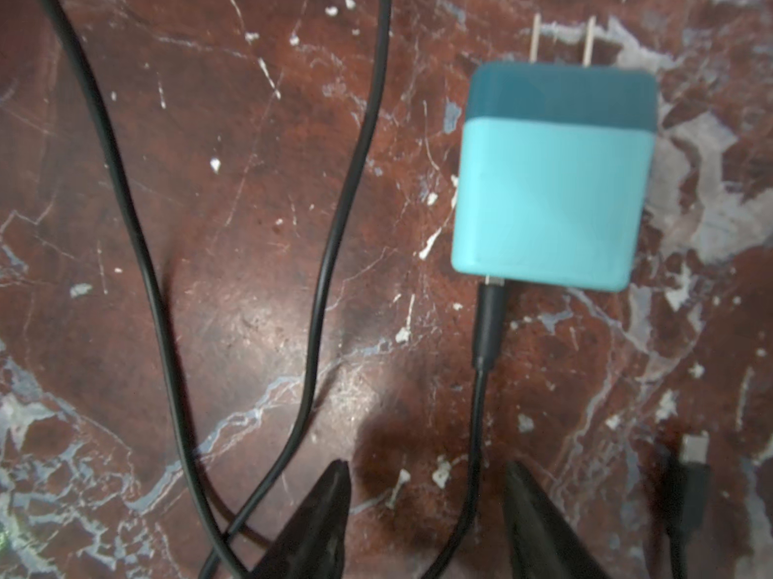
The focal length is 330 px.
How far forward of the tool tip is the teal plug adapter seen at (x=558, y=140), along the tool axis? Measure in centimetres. 1.9 cm
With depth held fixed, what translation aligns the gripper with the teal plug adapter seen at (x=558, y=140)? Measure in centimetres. 3.0 cm to the right and 8.2 cm up
